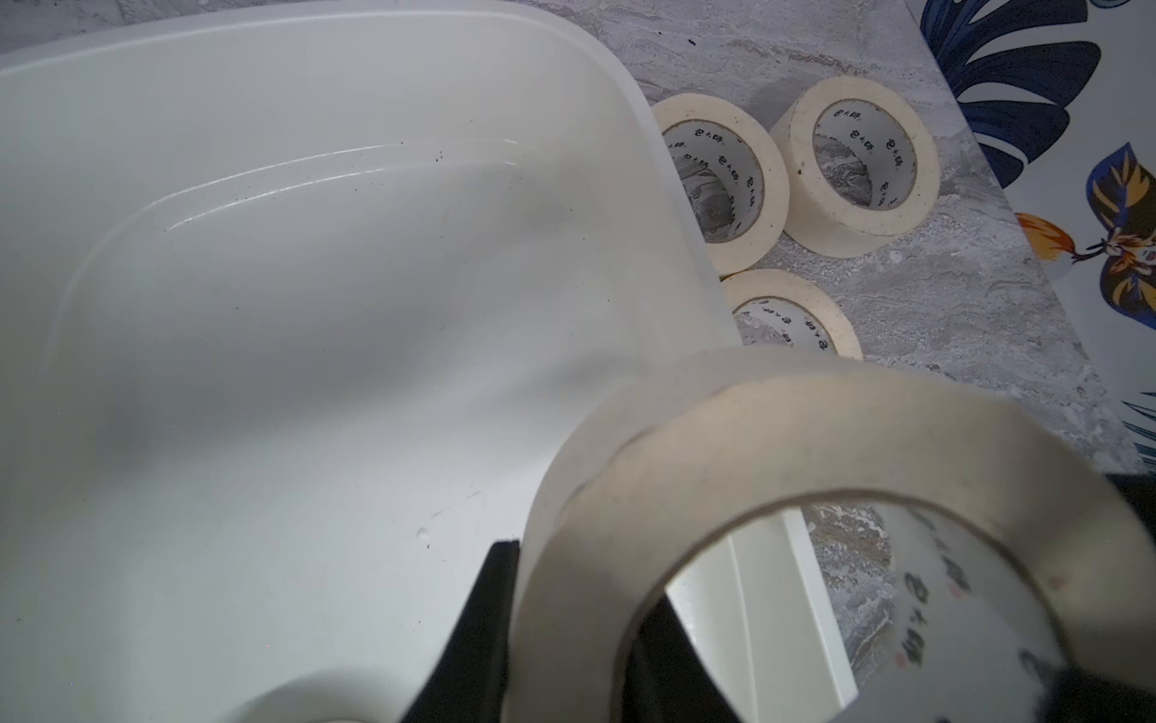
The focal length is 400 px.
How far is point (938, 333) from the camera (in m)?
0.30
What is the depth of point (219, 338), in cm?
22.8
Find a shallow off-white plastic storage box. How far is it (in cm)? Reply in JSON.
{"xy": [351, 239], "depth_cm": 24.8}
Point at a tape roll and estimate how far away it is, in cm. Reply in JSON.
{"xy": [716, 139], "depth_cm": 27.4}
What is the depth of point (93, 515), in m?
0.20
